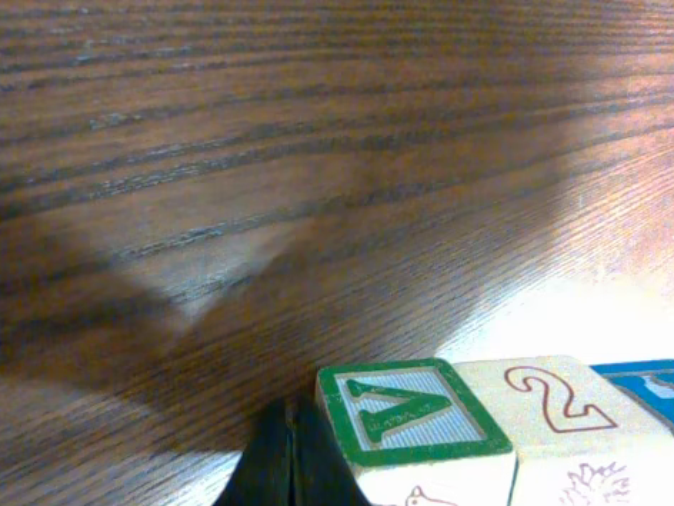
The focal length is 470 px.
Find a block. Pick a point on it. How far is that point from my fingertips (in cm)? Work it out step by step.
Where the fingertips would meet: at (292, 423), depth: about 9.5 cm
Block: at (424, 442), depth: about 8.0 cm
Ahead = object depth - fingertip depth = 8.0 - 9.5 = -1.5 cm
Right of the fingertips: about 2.3 cm
Down from the fingertips: about -0.2 cm
Distance = sqrt(ahead^2 + right^2 + down^2) = sqrt((-1.5)^2 + 2.3^2 + (-0.2)^2) = 2.8 cm
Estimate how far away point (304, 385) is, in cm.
10.0
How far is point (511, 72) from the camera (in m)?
0.114
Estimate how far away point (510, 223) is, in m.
0.134
